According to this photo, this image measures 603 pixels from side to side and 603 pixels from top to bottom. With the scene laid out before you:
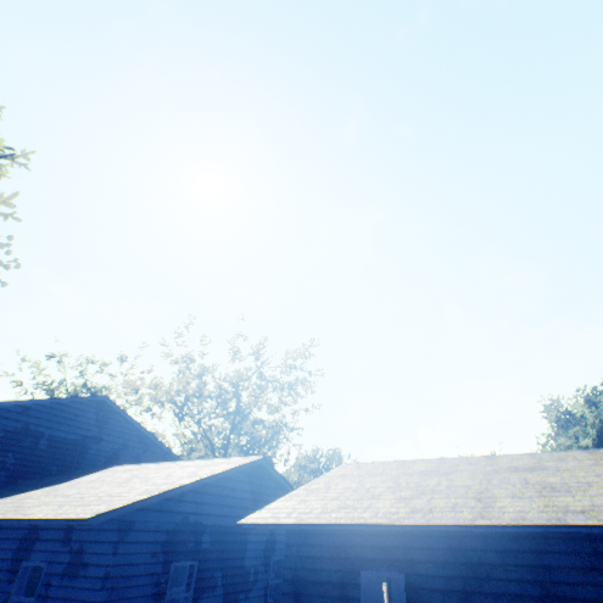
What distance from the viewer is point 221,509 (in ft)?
42.8

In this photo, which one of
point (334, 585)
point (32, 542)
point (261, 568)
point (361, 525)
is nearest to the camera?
point (361, 525)

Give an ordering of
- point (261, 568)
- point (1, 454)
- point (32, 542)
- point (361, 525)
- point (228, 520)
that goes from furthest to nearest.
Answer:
point (1, 454) → point (261, 568) → point (228, 520) → point (32, 542) → point (361, 525)

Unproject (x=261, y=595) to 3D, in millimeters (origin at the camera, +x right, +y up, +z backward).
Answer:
(-1315, -10346, -13836)

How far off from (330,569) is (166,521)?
4804 mm

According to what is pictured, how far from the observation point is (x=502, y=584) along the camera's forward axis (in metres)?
7.56

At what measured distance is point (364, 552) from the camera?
911 centimetres

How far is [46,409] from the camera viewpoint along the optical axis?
62.1ft

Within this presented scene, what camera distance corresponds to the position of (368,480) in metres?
12.0

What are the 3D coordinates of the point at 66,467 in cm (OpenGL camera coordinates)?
(-1072, -771, -1909)

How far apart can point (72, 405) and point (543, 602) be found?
66.4ft

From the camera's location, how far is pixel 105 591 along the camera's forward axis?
940 centimetres

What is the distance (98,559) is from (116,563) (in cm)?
43

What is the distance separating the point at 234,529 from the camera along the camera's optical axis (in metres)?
13.4

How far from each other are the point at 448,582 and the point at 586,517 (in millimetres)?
3210

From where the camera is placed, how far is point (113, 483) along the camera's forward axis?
519 inches

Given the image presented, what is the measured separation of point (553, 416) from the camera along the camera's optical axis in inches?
2726

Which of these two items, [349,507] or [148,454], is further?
[148,454]

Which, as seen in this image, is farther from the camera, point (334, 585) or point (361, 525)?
point (334, 585)

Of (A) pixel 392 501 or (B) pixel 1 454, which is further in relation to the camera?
(B) pixel 1 454

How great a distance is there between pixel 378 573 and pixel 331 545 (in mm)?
1291

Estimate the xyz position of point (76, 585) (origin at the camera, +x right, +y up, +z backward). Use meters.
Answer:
(-5.24, -6.72, -9.70)

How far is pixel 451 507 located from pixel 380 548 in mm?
2023
